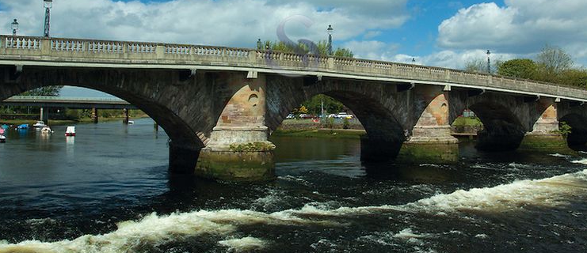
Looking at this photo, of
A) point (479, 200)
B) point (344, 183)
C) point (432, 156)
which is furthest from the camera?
point (432, 156)

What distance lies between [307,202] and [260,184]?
13.9 feet

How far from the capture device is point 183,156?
92.4 feet

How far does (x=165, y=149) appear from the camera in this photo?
49.9m

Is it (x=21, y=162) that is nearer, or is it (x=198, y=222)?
(x=198, y=222)

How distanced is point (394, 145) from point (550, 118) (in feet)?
67.1

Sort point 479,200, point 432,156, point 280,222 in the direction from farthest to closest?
1. point 432,156
2. point 479,200
3. point 280,222

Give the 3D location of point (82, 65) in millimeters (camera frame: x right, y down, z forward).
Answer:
(-8512, -2481, 19719)

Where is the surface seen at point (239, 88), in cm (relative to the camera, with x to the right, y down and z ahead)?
(-282, -201, 2552)

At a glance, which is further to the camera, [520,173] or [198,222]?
[520,173]

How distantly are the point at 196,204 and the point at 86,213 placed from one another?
4.28 metres

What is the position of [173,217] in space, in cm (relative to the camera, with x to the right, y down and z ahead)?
(-450, 344, 1847)

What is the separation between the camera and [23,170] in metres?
31.8

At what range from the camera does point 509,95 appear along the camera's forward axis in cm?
4482

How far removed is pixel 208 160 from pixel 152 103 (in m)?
4.08

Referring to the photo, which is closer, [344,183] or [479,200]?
[479,200]

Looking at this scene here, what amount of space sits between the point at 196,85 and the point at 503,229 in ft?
51.8

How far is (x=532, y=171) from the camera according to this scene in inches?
1302

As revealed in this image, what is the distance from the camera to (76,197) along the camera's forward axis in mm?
22548

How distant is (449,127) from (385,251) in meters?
24.1

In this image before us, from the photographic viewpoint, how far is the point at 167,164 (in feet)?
118

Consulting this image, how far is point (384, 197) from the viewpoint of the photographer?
76.1 ft

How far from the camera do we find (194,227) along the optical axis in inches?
667
